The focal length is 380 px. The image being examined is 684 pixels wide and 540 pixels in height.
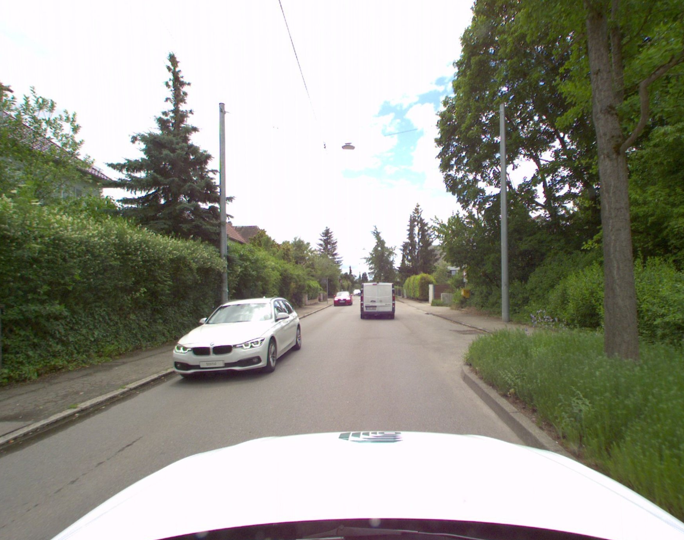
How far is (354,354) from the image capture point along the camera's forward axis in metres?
8.93

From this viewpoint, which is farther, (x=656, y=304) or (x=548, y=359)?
(x=656, y=304)

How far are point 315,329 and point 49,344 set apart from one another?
9.47m

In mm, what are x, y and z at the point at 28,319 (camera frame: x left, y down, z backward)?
(5689, 914, -7314)

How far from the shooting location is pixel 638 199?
393 inches

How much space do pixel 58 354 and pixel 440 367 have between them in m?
7.54

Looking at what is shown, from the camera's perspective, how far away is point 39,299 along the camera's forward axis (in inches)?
299

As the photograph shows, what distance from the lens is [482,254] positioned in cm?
2085

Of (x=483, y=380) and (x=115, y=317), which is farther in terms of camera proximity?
(x=115, y=317)

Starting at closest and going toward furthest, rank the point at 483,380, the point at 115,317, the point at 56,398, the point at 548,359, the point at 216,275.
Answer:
the point at 548,359 → the point at 483,380 → the point at 56,398 → the point at 115,317 → the point at 216,275

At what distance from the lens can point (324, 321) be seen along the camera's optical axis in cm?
1995

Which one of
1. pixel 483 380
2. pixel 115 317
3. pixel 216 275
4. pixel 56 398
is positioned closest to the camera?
pixel 483 380

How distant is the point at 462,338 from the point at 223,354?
7.26 m

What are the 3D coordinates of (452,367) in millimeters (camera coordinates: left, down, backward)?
(-2114, 1827, -7005)

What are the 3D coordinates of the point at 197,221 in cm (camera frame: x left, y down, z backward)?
(651, -215, -1801)

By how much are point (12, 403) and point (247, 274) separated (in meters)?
13.0

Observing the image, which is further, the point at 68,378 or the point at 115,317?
the point at 115,317

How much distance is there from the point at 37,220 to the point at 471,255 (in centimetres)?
1964

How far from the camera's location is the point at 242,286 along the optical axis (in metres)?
19.2

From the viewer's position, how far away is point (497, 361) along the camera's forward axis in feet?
16.4

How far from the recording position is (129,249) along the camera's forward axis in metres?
9.68

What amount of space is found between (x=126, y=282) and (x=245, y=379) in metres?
5.01

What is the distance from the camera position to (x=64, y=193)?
985cm
